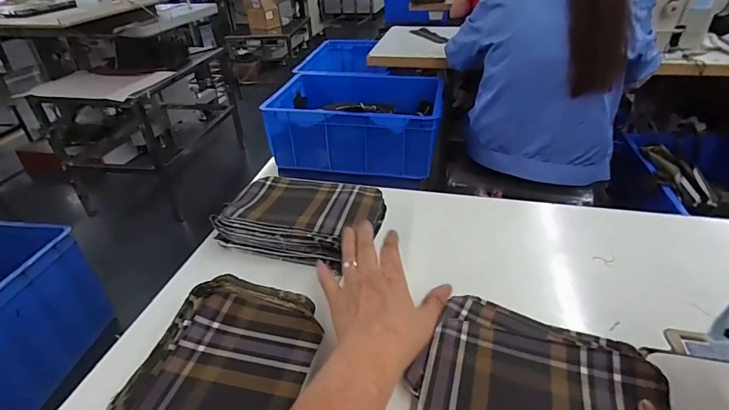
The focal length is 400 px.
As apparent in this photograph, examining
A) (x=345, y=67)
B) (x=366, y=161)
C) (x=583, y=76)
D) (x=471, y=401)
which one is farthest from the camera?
(x=345, y=67)

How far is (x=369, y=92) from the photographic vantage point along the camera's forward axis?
4.612 ft

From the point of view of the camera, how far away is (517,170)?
3.552 feet

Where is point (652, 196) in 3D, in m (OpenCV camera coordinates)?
(0.833, -0.026, 1.147)

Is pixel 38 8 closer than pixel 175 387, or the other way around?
pixel 175 387

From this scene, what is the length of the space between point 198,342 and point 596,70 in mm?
972

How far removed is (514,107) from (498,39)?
0.17 m

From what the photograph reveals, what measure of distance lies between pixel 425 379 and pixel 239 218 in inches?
11.54

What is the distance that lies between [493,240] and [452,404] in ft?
0.86

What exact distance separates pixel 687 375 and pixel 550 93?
0.73 metres

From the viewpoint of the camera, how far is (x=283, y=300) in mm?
445

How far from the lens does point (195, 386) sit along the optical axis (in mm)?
355

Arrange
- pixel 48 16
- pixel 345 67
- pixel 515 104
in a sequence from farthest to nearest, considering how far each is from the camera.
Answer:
pixel 48 16
pixel 345 67
pixel 515 104

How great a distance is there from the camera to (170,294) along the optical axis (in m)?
0.47

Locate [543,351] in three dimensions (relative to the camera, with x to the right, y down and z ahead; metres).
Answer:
(0.173, 0.141, 0.383)

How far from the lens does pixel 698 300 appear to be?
0.43m

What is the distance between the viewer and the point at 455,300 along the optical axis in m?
0.44

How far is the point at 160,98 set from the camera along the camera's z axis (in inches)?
96.22

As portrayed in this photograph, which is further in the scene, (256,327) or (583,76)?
(583,76)

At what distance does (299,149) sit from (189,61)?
120.2cm

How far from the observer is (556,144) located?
3.285 ft

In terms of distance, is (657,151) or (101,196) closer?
(657,151)

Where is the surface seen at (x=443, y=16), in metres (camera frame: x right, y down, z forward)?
(0.486, -1.159, 2.446)
